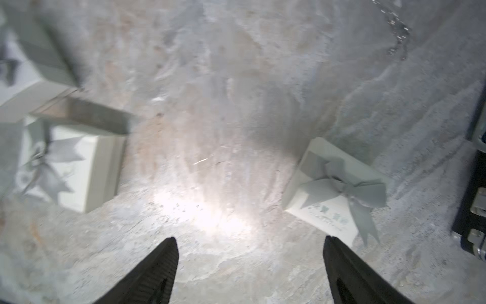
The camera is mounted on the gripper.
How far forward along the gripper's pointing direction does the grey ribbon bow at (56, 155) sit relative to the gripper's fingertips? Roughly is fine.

about 0.08 metres

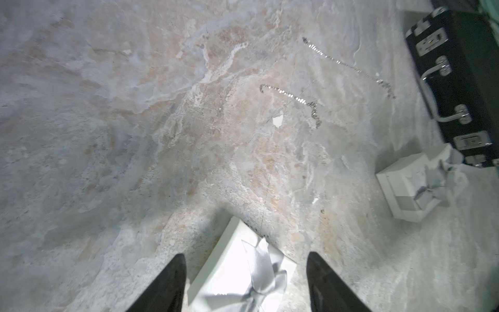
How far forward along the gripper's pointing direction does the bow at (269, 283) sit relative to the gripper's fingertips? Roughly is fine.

about 0.03 metres

